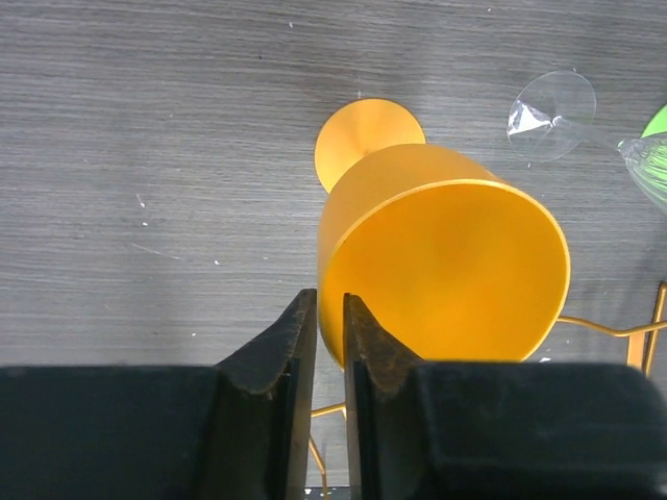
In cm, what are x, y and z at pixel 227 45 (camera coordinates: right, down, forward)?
(-6.2, -11.9, 23.5)

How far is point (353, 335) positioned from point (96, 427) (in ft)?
0.236

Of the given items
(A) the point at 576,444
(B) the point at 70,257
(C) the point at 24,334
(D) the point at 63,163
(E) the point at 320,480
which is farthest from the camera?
(E) the point at 320,480

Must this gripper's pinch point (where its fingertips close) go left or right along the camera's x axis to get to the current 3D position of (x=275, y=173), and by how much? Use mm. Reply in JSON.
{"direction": "left", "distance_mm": 37}

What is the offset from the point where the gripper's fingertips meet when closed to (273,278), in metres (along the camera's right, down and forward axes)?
(-0.044, 0.004, 0.166)

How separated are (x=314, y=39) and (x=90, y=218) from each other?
19.2 centimetres

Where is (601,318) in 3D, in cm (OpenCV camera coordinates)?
(23.8, 5.9, 35.9)

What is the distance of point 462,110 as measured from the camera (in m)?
0.263

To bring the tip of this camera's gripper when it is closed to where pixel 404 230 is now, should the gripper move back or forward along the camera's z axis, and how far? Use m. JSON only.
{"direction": "forward", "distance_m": 0.038}

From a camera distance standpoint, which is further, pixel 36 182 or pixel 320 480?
pixel 320 480

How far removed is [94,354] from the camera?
33.9cm

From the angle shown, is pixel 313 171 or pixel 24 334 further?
pixel 24 334

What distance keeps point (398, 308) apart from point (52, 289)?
0.274 metres

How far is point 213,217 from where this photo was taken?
0.941ft

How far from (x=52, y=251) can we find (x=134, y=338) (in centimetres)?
9.1

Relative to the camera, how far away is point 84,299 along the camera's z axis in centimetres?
31.2

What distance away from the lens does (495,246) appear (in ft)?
0.511

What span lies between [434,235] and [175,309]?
227 millimetres

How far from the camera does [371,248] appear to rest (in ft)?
0.602

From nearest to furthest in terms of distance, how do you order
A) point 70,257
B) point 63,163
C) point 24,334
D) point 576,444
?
point 576,444 → point 63,163 → point 70,257 → point 24,334

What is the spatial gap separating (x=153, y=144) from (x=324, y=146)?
109 mm

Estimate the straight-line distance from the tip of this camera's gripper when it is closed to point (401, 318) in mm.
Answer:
40

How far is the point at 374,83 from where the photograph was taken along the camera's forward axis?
25.1 cm

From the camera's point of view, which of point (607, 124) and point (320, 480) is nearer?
point (607, 124)

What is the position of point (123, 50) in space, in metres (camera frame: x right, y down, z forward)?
(-0.121, -0.116, 0.233)

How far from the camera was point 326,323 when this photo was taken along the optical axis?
0.134 metres

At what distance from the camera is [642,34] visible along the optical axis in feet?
0.812
